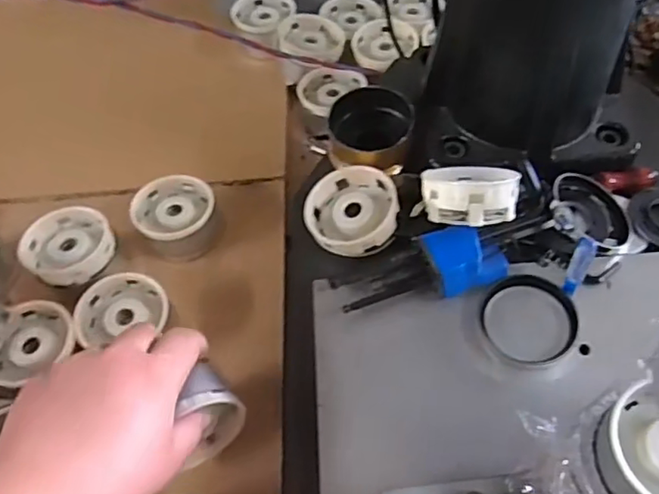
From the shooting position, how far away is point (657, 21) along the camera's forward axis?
2.162 feet

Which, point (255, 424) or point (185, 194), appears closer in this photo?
point (255, 424)

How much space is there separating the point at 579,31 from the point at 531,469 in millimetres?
268

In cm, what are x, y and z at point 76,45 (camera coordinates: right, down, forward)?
(-25.5, -20.4, 64.3)

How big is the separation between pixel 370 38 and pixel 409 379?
40.6cm

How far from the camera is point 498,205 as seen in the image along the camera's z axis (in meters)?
0.393

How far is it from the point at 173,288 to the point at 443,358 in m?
0.246

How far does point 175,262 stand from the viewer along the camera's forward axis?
52.8 cm

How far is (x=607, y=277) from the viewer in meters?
0.404

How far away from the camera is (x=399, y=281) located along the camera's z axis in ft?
1.320

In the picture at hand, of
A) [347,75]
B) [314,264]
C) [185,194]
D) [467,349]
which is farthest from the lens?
[347,75]

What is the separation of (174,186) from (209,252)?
67 millimetres

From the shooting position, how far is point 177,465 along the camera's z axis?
1.092 ft

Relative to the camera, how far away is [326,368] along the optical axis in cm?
37.7

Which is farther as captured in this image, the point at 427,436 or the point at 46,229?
the point at 46,229

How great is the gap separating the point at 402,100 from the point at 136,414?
29.8 cm

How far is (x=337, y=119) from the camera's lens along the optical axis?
0.477m

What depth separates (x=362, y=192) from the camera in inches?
17.68

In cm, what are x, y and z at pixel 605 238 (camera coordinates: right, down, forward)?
(20.5, -0.6, 42.1)

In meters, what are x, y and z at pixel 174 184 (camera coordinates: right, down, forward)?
(-0.135, -0.055, 0.542)

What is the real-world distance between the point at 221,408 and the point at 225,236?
17.3 centimetres

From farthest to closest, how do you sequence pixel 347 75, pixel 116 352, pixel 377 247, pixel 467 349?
pixel 347 75 → pixel 377 247 → pixel 467 349 → pixel 116 352

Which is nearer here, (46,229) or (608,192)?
(608,192)
